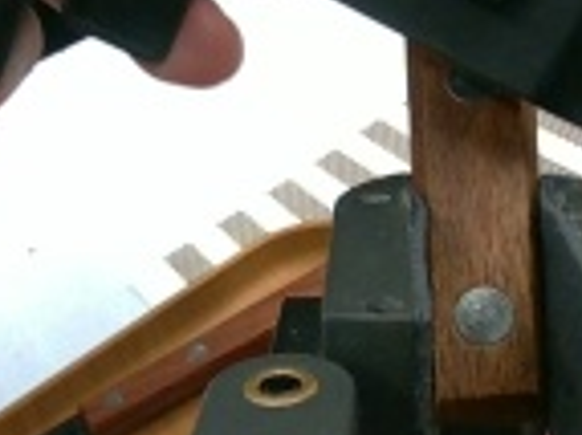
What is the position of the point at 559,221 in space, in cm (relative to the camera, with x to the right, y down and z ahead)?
(2.7, 0.0, 8.6)

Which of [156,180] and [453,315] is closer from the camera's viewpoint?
[453,315]

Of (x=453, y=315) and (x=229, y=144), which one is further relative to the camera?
(x=229, y=144)

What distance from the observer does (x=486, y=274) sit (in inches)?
3.45

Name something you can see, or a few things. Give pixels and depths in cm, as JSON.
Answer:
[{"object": "wooden handle", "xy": [474, 262], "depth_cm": 8.8}]

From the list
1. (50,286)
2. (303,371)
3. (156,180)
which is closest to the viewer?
(303,371)

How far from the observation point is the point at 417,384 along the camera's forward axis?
75 millimetres

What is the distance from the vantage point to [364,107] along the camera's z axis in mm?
363

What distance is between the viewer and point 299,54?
40.9 centimetres

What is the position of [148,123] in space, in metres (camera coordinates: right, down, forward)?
(-0.059, -0.039, 0.393)

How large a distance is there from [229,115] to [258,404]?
0.32 metres

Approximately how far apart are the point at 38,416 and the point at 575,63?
22.4 cm

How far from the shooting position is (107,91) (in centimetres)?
42.3

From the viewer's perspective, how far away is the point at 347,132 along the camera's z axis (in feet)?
1.17

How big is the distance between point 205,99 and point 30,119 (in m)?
0.08

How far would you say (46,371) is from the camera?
29.6 cm

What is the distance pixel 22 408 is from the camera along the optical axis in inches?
10.53
